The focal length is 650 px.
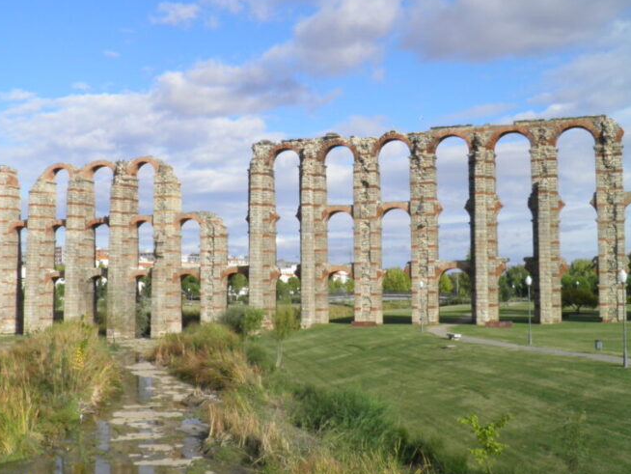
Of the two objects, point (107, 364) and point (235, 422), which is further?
point (107, 364)

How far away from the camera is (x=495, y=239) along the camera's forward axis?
41.6 metres

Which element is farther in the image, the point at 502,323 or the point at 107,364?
the point at 502,323

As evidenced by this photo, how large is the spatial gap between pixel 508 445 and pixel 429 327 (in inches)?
1016

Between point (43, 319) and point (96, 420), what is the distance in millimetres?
33577

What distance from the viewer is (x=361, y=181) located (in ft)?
144

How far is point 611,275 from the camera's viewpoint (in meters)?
40.5

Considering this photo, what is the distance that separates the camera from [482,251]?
41.1 m

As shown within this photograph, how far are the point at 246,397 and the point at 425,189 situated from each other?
85.7 ft

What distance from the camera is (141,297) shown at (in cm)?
5570

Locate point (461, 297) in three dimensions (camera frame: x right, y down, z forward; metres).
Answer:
(17.08, 7.19, 78.91)

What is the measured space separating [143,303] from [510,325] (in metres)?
28.2

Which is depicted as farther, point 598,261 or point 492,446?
point 598,261

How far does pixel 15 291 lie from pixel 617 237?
41902mm

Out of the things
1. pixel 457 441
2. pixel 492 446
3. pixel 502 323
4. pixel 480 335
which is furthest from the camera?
pixel 502 323

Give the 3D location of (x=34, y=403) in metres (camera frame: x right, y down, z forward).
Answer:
(-7.65, 4.52, 17.10)

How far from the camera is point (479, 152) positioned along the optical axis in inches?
1635

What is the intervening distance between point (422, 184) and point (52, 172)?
90.3ft

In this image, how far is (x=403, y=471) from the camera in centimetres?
1103

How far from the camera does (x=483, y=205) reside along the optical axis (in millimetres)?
41363

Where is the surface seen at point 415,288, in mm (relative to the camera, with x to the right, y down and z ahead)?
(6271, 3261, 42253)

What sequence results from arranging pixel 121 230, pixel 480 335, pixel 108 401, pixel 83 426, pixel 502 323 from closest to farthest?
pixel 83 426, pixel 108 401, pixel 480 335, pixel 502 323, pixel 121 230

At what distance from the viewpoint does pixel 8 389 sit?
16.6 m
